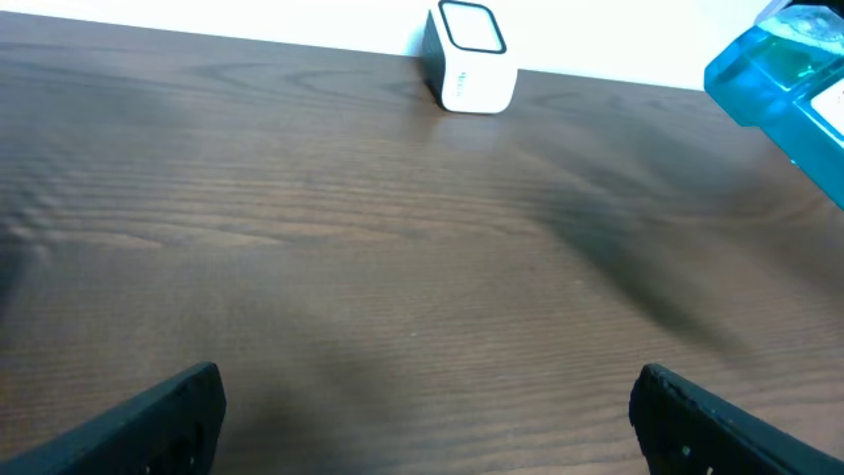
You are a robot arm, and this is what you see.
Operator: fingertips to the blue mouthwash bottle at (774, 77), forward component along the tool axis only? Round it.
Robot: Approx. 12cm
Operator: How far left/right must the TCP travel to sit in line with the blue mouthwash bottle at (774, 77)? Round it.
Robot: 14cm right
